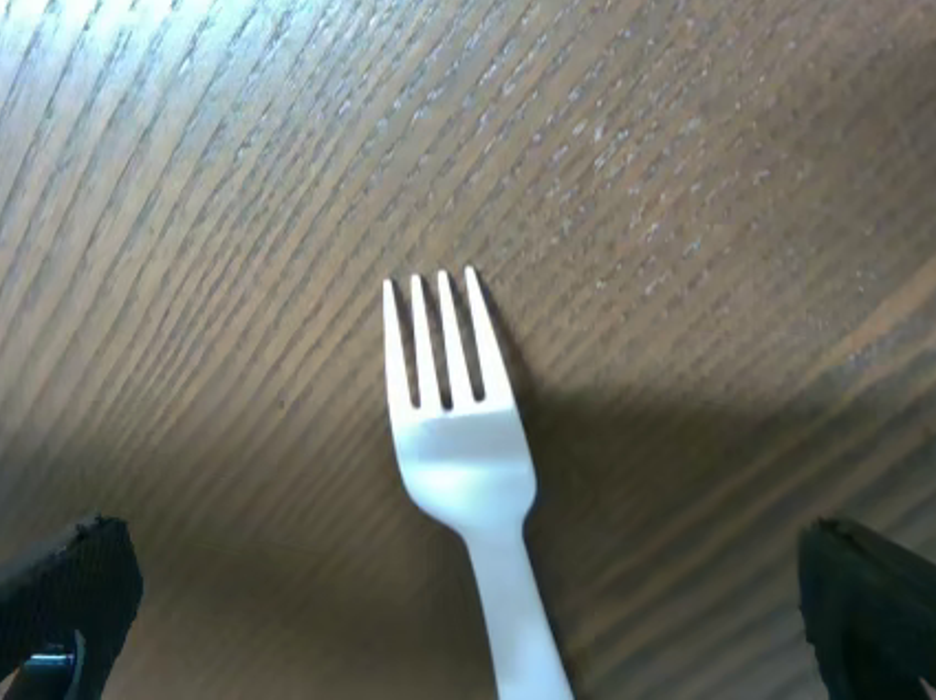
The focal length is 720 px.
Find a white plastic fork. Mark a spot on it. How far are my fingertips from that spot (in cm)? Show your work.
Where the fingertips would meet: pixel (451, 559), depth ≈ 9.5 cm
White plastic fork: pixel (461, 443), depth ≈ 13.6 cm
Ahead = object depth - fingertip depth = 13.6 - 9.5 = 4.1 cm
Right of the fingertips ≈ 0.1 cm
Down from the fingertips ≈ -0.8 cm
Distance = sqrt(ahead^2 + right^2 + down^2) = sqrt(4.1^2 + 0.1^2 + (-0.8)^2) = 4.2 cm
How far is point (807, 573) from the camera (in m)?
0.09
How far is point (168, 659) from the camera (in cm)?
18.8
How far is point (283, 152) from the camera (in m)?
0.13
